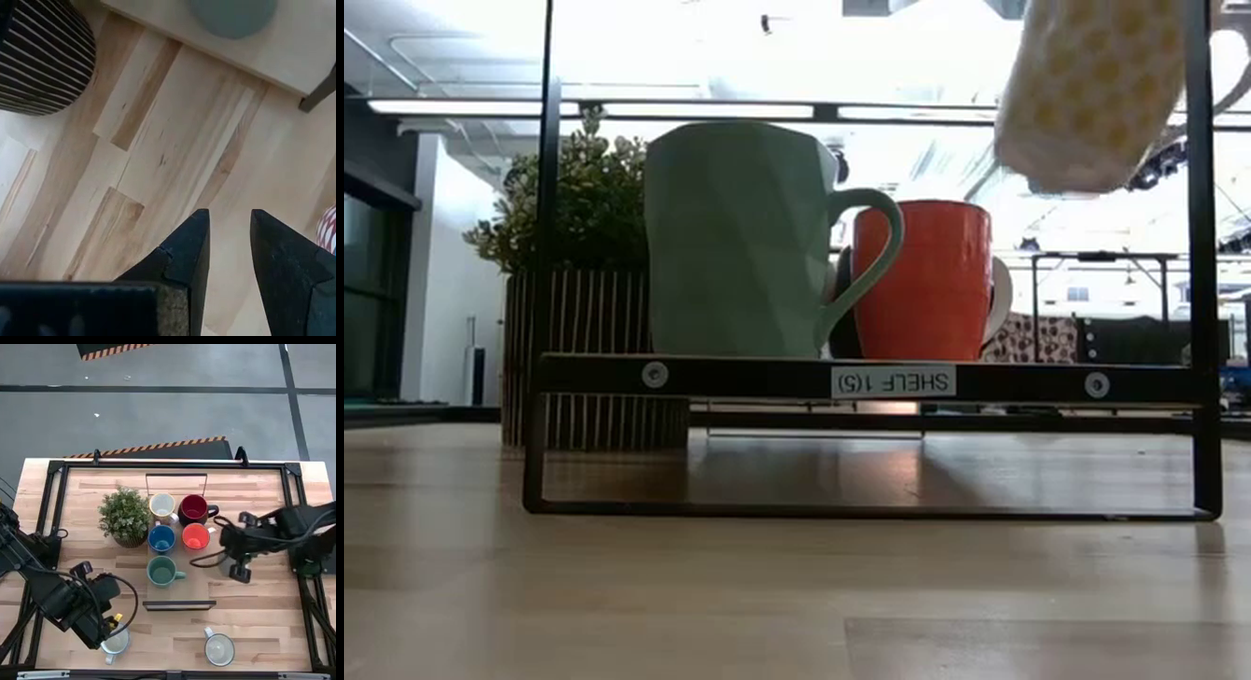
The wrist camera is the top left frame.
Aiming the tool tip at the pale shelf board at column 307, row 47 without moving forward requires 2.8 in right and 2.6 in up.
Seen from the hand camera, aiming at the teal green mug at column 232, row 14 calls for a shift up.
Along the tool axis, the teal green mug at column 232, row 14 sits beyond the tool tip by 7.3 in.
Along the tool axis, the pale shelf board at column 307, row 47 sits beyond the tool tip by 6.6 in.
